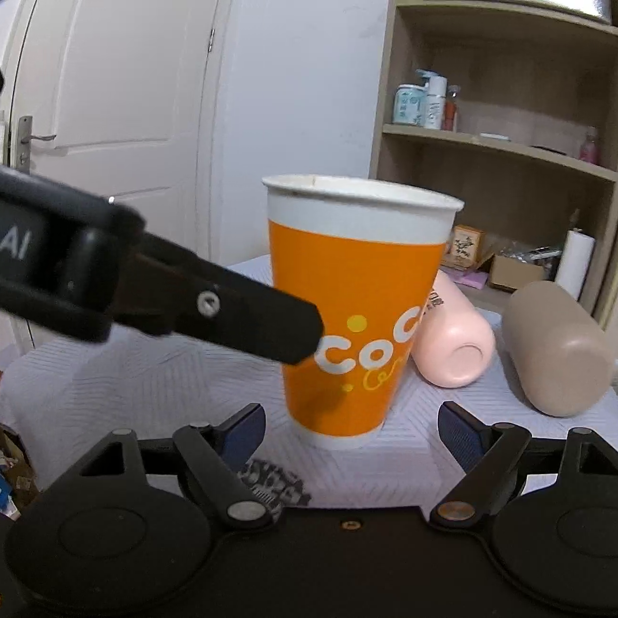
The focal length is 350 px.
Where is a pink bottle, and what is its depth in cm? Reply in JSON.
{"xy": [455, 342], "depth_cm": 23.1}
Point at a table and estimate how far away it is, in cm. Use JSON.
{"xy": [117, 381], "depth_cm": 21.0}
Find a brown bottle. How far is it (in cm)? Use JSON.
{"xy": [559, 347], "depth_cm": 20.9}
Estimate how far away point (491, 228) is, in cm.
86.7
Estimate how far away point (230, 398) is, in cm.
21.8
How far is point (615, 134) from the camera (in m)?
0.466
